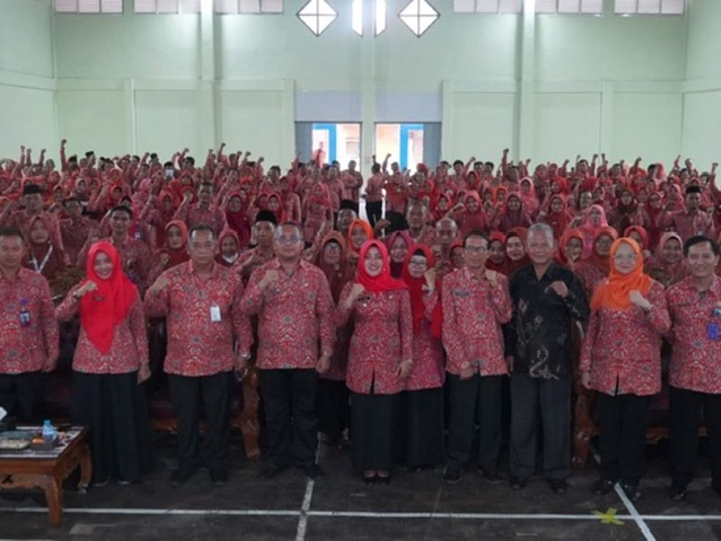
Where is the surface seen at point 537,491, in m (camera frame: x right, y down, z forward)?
(1.01, 1.26, 4.59)

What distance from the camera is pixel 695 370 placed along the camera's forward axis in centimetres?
431

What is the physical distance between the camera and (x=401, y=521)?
4218 millimetres

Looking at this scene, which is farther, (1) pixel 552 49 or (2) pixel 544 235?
(1) pixel 552 49

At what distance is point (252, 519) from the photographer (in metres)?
4.26

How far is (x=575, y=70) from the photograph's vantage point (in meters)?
19.5

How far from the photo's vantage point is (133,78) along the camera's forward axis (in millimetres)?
19469

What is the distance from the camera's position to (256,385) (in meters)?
5.02

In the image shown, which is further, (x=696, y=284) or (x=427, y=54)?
(x=427, y=54)

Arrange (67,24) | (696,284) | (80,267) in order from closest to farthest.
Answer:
(696,284), (80,267), (67,24)

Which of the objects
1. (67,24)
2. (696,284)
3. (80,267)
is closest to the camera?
(696,284)

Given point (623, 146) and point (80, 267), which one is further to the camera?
point (623, 146)

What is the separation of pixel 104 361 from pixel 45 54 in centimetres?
1654

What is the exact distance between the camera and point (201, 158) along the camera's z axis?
19.6 m

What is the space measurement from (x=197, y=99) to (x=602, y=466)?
16.6 metres

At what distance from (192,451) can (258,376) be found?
0.61 m

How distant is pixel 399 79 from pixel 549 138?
3960 mm

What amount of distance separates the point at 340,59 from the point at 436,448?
16.0 m

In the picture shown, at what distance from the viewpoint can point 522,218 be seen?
886 cm

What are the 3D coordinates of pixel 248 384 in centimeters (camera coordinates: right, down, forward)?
(-70, 71, 503)

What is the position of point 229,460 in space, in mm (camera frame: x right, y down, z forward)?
(-826, 1193, 5063)

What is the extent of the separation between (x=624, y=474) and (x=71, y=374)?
355cm

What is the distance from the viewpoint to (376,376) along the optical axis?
459 centimetres
